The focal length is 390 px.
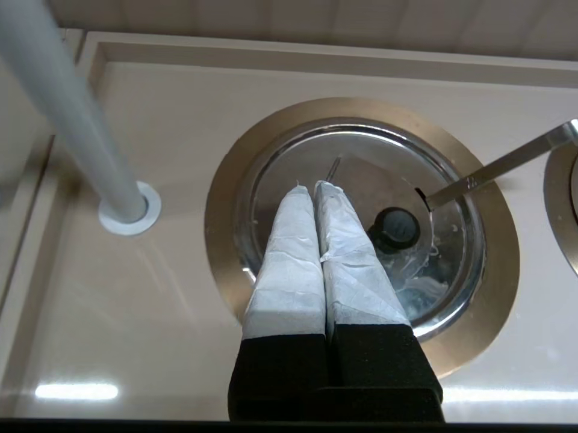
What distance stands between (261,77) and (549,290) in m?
0.371

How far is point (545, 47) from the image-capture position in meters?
0.463

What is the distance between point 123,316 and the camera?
0.327m

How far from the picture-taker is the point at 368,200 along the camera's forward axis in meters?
0.395

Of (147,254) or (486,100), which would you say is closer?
(147,254)

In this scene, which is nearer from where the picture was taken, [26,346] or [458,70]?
[26,346]

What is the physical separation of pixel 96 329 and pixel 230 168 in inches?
7.58

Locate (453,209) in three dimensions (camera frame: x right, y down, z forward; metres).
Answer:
(0.165, -0.007, 0.397)

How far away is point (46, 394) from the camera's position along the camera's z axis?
29.5cm

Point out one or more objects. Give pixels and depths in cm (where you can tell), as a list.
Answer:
- thin hook-ended wire handle (512, 159)
- countertop well (488, 300): 36.1 cm
- round shiny stainless lid (356, 174): 40.7 cm

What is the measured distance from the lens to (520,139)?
451 millimetres

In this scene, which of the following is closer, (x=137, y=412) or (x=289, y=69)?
(x=137, y=412)

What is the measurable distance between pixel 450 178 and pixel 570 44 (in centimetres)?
23.0

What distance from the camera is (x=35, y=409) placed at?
0.291 metres

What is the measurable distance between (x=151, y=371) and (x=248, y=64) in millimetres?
338

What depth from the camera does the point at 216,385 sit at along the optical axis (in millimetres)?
312

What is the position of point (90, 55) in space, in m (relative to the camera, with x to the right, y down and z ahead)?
(-0.211, -0.171, 0.407)

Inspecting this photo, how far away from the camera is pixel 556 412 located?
0.331 m
